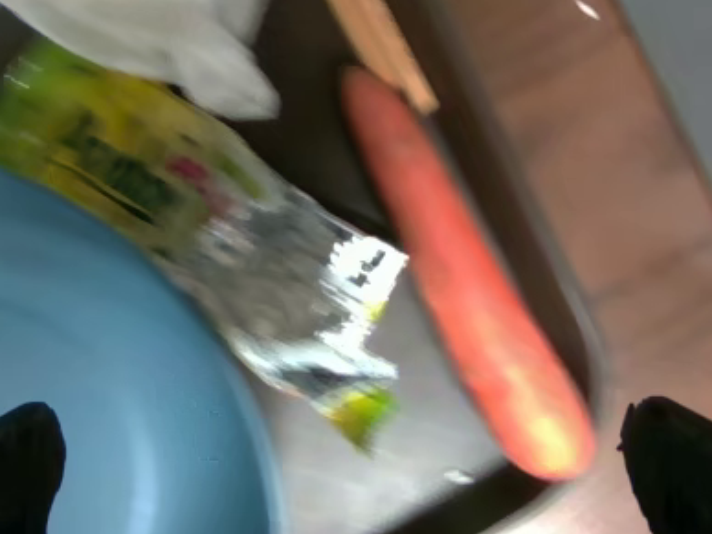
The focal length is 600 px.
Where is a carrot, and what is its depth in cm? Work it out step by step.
Pixel: (511, 367)
Opposite edges: (344, 80), (572, 476)
Apparent size = √((572 - 344)² + (476 - 80)²) = 457 px
True size ≈ 13.5 cm
Distance from the camera = focal length · true size / apparent size = 600 · 13.5 / 457 = 17.7 cm
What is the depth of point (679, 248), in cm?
20.7
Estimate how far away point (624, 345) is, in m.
0.206
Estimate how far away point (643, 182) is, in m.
0.205
